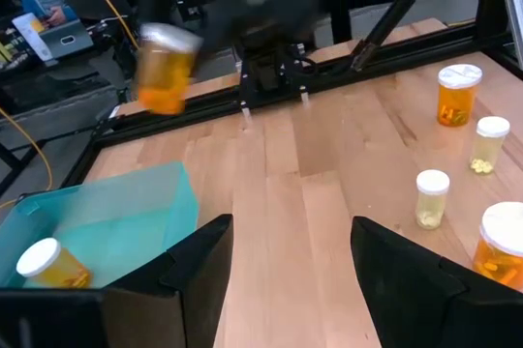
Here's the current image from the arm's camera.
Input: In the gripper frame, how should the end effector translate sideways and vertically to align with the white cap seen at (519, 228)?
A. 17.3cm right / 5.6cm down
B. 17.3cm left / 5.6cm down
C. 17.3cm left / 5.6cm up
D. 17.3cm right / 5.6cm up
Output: A
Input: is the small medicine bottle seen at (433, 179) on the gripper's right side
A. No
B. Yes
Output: B
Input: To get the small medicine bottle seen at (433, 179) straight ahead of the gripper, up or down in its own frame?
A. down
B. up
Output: A
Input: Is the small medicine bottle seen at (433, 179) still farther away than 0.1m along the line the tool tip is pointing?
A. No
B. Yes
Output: B
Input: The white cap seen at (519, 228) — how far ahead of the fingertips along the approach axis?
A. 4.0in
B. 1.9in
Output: A
